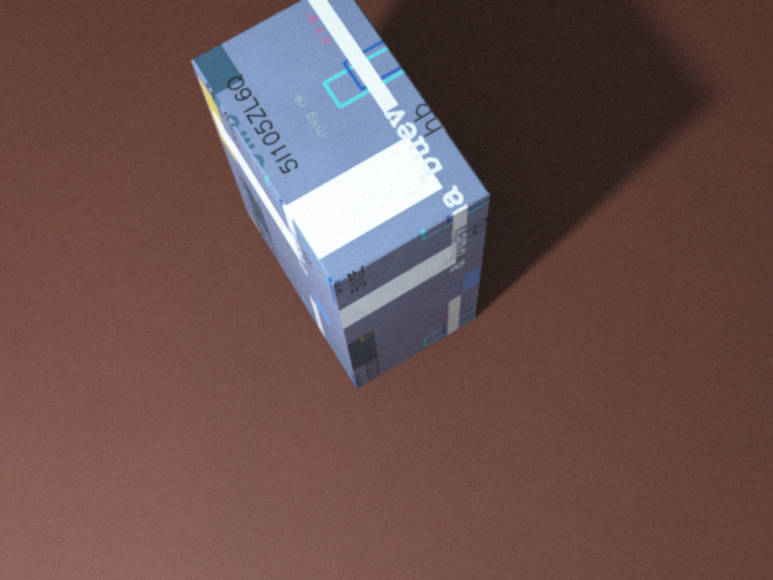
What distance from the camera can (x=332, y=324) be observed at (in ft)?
1.68

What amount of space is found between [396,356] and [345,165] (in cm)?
14.3

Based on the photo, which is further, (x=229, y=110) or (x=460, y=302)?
(x=460, y=302)

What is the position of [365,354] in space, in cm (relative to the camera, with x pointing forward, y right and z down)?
(53.3, -0.9, 2.8)

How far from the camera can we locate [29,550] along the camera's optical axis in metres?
0.56

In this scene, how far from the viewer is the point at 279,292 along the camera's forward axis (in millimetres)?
593

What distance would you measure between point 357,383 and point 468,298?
0.219ft

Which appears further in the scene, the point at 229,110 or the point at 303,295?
the point at 303,295

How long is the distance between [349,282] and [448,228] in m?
0.04

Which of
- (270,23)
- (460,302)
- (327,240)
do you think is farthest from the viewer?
(460,302)

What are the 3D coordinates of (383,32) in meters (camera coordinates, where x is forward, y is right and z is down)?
(0.635, -0.001, -0.133)

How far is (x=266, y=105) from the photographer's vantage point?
453mm

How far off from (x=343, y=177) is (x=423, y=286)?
0.230 ft

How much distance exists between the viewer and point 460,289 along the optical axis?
0.53 metres

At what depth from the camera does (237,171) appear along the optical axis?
532 mm

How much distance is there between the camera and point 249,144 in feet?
1.47

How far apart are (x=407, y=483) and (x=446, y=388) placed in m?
0.05

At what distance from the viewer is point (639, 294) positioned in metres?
0.59

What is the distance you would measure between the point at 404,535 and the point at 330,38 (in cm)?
22.7

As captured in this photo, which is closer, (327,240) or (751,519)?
(327,240)

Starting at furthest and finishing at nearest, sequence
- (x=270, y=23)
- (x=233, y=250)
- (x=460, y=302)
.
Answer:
(x=233, y=250)
(x=460, y=302)
(x=270, y=23)

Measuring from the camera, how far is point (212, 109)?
48.5 centimetres

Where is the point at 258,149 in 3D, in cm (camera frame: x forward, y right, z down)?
(44.8, -4.7, -5.1)
